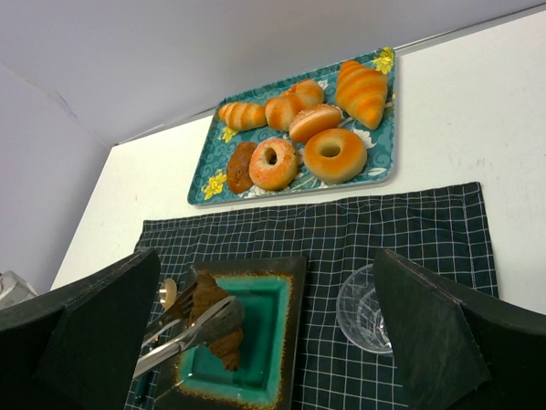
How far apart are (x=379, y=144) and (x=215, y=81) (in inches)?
15.74

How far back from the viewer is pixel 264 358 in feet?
1.46

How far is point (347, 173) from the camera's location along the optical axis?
500mm

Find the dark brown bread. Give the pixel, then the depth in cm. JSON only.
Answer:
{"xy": [228, 346], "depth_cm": 42.7}

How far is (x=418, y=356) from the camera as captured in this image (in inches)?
3.97

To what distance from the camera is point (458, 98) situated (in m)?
0.50

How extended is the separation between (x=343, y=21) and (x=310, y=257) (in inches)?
15.71

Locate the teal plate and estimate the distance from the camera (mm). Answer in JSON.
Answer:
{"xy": [268, 340], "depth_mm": 454}

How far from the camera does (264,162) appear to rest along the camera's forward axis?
0.58 m

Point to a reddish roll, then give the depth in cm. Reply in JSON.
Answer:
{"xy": [241, 166], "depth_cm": 62.0}

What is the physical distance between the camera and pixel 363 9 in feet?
1.90

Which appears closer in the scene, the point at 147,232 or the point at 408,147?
the point at 408,147

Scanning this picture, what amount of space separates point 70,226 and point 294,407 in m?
0.75

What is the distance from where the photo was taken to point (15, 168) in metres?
0.80

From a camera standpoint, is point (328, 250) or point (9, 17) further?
point (9, 17)

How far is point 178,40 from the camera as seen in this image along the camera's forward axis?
0.68m

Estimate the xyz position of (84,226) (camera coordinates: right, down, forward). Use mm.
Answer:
(-452, 52, 845)

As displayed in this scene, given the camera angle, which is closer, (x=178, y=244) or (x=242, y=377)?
(x=242, y=377)

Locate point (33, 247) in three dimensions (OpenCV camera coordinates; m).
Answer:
(-0.557, 0.098, 0.812)
